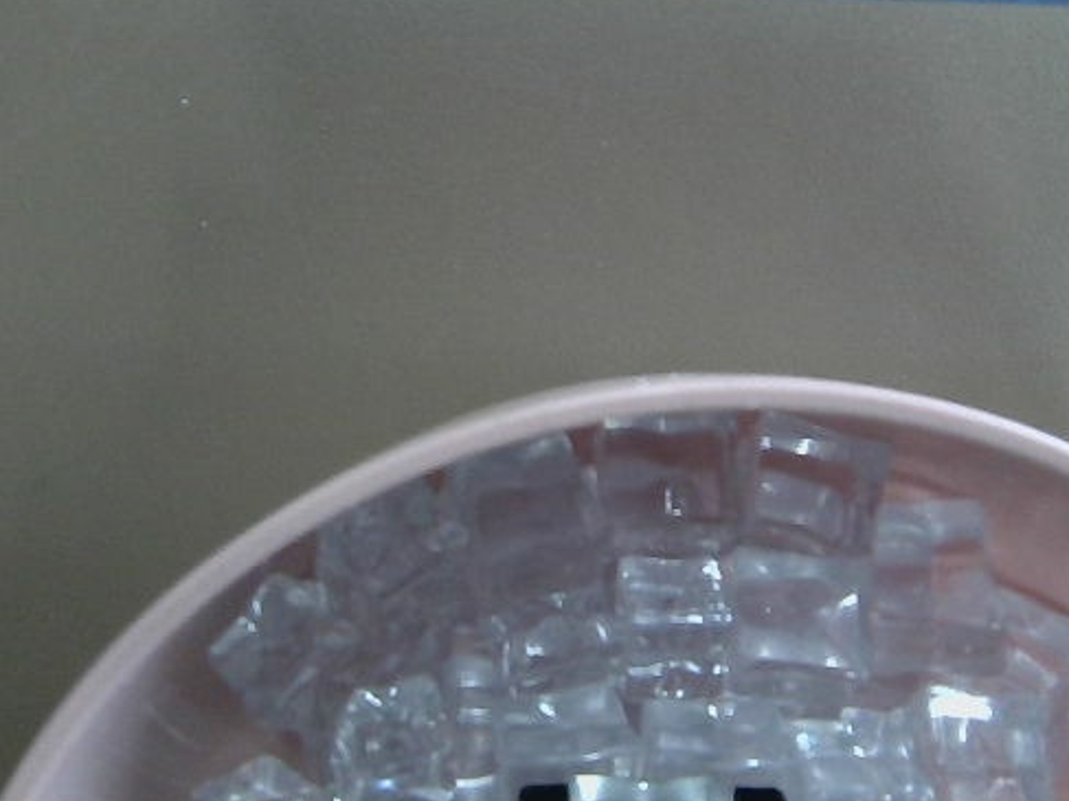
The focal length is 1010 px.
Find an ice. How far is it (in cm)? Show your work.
Position in the image: (262, 795)
Endpoints: (194, 793), (325, 793)
Size in pixels = 325 − 194 = 131 px
Actual size ≈ 2.4 cm
Distance = focal length × actual size ÷ size in pixels = 1010 × 2.4 ÷ 131 = 18.5 cm
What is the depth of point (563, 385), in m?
0.217
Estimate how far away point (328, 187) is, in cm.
20.9
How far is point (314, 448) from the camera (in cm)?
21.6
